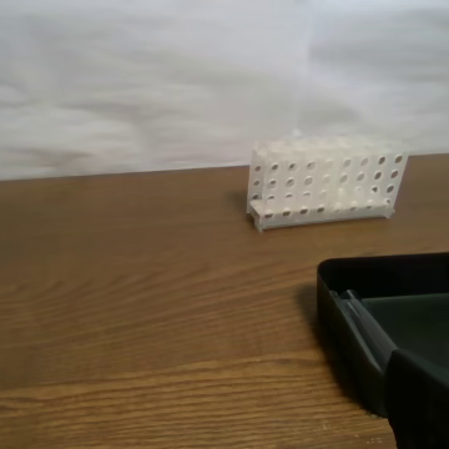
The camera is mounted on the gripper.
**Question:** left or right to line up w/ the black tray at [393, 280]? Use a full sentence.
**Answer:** To reach the black tray at [393, 280], the hand has to go right.

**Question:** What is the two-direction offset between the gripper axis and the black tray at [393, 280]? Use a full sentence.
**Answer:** The sideways and vertical offset from the gripper's axis to the black tray at [393, 280] is 17.7cm right and 13.6cm down.

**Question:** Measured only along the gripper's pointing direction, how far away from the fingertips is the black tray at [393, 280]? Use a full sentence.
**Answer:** The fingertips would draw level with the black tray at [393, 280] after a forward move of 24.9cm.

